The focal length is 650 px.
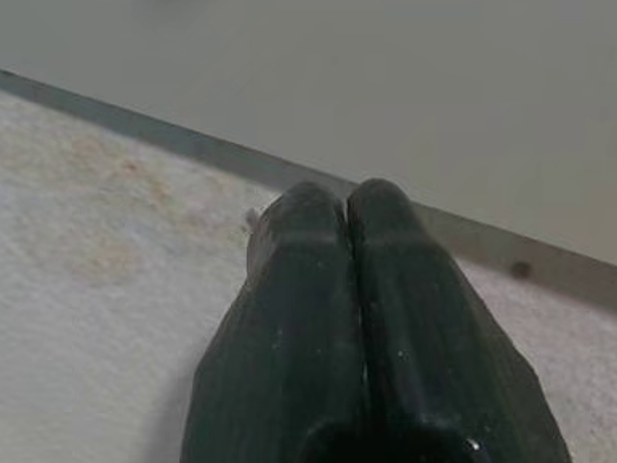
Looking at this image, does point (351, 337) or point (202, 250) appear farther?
point (202, 250)

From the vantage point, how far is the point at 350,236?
9.7 cm

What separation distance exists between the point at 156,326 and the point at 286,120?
70 mm

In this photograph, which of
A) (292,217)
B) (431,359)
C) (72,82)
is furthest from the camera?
(72,82)

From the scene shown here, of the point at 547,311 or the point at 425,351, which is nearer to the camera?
the point at 425,351

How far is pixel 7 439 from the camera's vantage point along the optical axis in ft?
0.660

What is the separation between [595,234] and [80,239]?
10.8cm

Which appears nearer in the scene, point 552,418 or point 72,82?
point 552,418

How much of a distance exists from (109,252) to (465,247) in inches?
3.23

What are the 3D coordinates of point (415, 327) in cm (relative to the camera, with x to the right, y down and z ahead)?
(1.1, 0.9, 6.6)

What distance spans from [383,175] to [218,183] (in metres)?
0.036

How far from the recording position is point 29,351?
17.8 centimetres

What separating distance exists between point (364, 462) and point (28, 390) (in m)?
0.151

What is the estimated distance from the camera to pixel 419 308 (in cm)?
6.8

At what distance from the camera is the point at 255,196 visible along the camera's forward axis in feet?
0.403

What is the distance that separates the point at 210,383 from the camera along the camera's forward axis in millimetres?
63

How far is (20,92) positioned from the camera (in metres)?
0.134

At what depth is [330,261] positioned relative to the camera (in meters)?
0.080

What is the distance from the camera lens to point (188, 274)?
14.4 centimetres

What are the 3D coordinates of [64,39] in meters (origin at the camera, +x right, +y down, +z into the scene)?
(-0.047, -0.037, 0.120)

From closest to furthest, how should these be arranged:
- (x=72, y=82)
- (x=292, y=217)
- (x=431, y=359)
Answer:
(x=431, y=359) → (x=292, y=217) → (x=72, y=82)

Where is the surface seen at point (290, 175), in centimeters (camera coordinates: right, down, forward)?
(-0.3, -1.0, 11.5)

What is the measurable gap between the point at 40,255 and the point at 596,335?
4.85 inches
